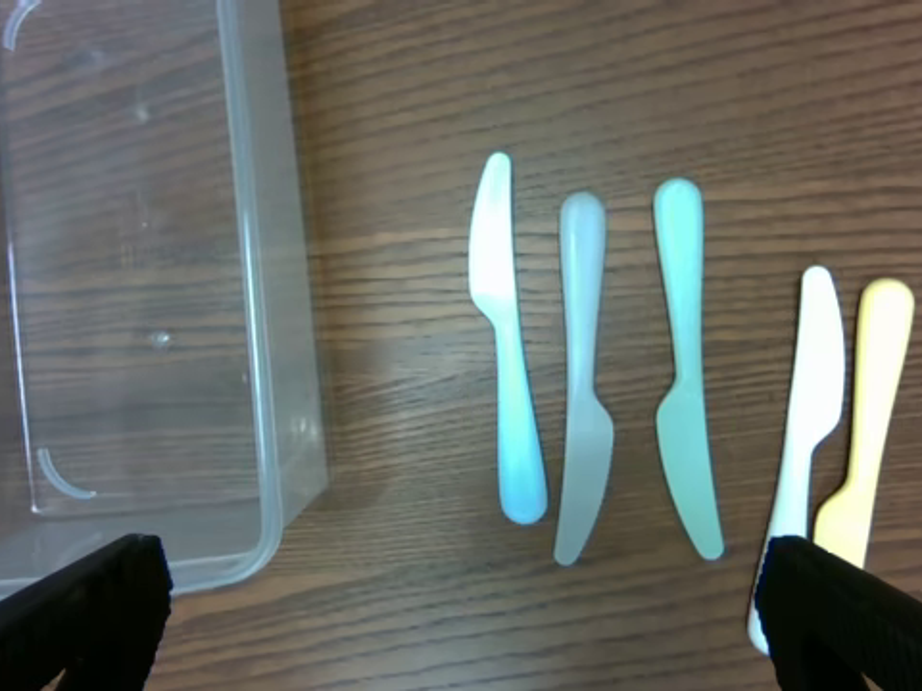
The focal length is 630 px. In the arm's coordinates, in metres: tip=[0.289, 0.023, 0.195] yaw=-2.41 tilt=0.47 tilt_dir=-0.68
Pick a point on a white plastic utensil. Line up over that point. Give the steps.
White plastic utensil: at (588, 423)
Where the gripper would land: (489, 431)
Gap right in the picture ≈ 0.047 m
Gap up in the picture ≈ 0.004 m
Picture right, in the arm's axes = (cos(yaw), sin(yaw)) = (cos(-2.41), sin(-2.41)) = (-0.744, -0.668)
Picture up, in the arm's axes = (-sin(yaw), cos(yaw)) = (0.668, -0.744)
Move = gap right × picture right + gap up × picture up = 0.047 × (-0.744, -0.668) + 0.004 × (0.668, -0.744) = (-0.032, -0.034) m
Goal = tip + move = (0.289, 0.023) + (-0.032, -0.034) = (0.257, -0.011) m
Length of the move = √((-0.032)² + (-0.034)²) = 0.047 m
Lined up before the move (within 0.02 m)? 0.047 ≥ 0.02, so no
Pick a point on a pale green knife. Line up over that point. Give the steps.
Pale green knife: at (679, 198)
Where the gripper would land: (489, 431)
Gap right in the picture ≈ 0.089 m
Gap up in the picture ≈ 0.110 m
Picture right, in the arm's axes = (cos(yaw), sin(yaw)) = (cos(-2.41), sin(-2.41)) = (-0.744, -0.668)
Picture up, in the arm's axes = (-sin(yaw), cos(yaw)) = (0.668, -0.744)
Move = gap right × picture right + gap up × picture up = 0.089 × (-0.744, -0.668) + 0.110 × (0.668, -0.744) = (0.007, -0.141) m
Goal = tip + move = (0.289, 0.023) + (0.007, -0.141) = (0.296, -0.118) m
Length of the move = √(0.007² + (-0.141)²) = 0.141 m
Lined up before the move (within 0.02 m)? 0.141 ≥ 0.02, so no
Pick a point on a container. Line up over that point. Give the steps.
Container: at (72, 160)
Where the gripper would land: (489, 431)
Gap right in the picture ≈ -0.223 m
Gap up in the picture ≈ 0.139 m
Picture right, in the arm's axes = (cos(yaw), sin(yaw)) = (cos(-2.41), sin(-2.41)) = (-0.744, -0.668)
Picture up, in the arm's axes = (-sin(yaw), cos(yaw)) = (0.668, -0.744)
Move = gap right × picture right + gap up × picture up = -0.223 × (-0.744, -0.668) + 0.139 × (0.668, -0.744) = (0.259, 0.046) m
Goal = tip + move = (0.289, 0.023) + (0.259, 0.046) = (0.548, 0.069) m
Length of the move = √(0.259² + 0.046²) = 0.263 m
Lined up before the move (within 0.02 m)? 0.263 ≥ 0.02, so no
